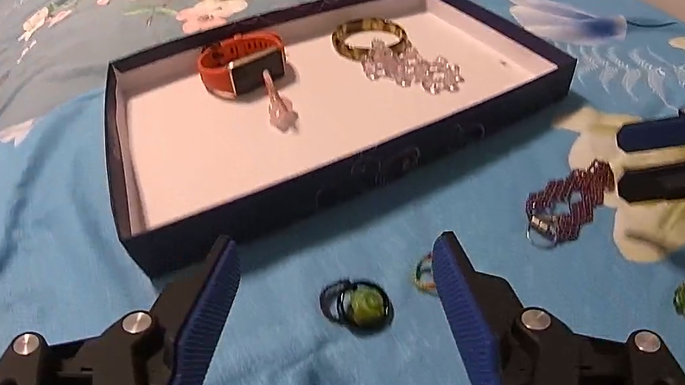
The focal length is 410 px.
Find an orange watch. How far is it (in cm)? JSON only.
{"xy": [233, 66], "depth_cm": 26.4}
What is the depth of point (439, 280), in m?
0.110
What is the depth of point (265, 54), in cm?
27.5
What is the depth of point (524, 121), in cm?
24.5
